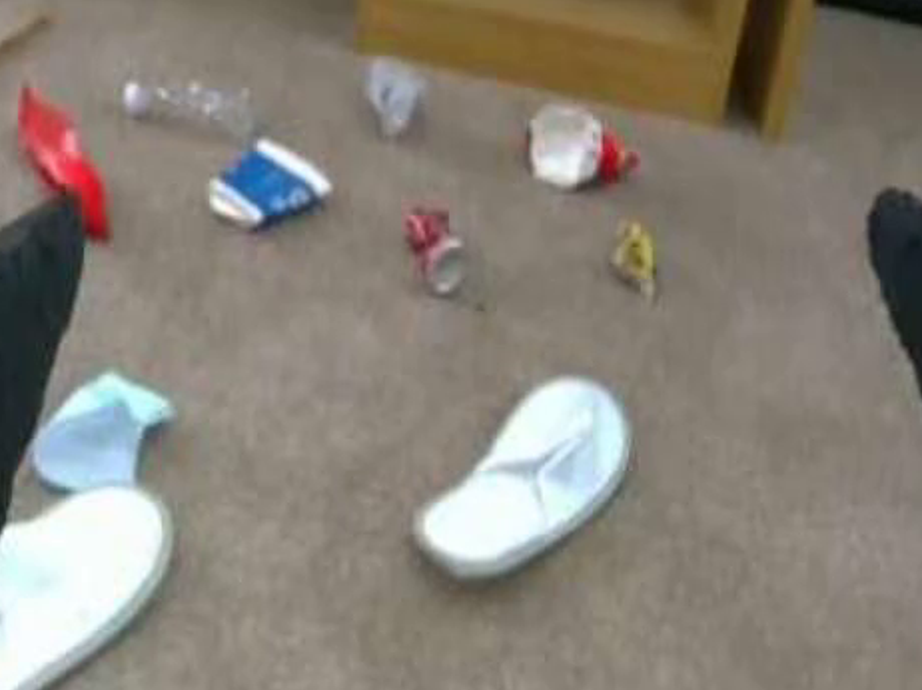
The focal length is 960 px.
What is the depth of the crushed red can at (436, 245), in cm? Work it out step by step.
Actual span ≈ 10.0 cm
Edge pixels: (422, 208), (454, 294)
Apparent span = √((454 - 422)² + (294 - 208)²) = 92 px
Depth = focal length × actual span / apparent span = 960 × 10.0 / 92 = 104.3 cm
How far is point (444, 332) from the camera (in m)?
1.01
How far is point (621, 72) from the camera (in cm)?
146.9
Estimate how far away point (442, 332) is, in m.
1.01
